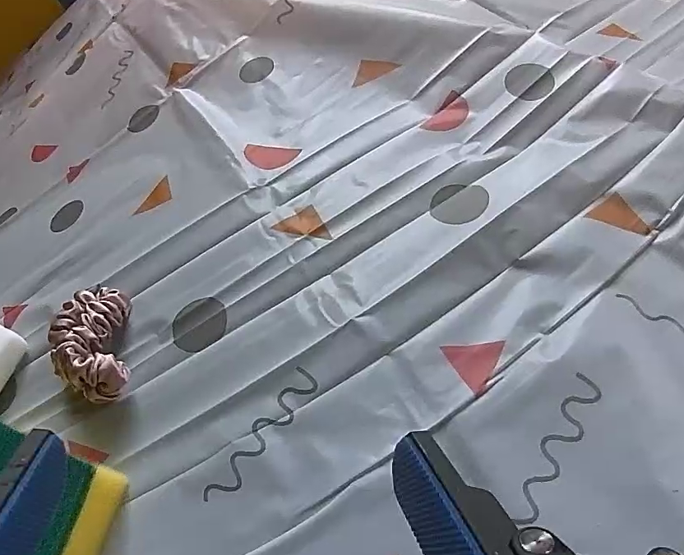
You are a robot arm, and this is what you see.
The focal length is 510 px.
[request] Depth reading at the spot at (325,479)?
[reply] 18.6 centimetres
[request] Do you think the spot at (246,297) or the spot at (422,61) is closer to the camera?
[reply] The spot at (246,297)
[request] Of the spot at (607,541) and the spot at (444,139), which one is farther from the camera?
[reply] The spot at (444,139)
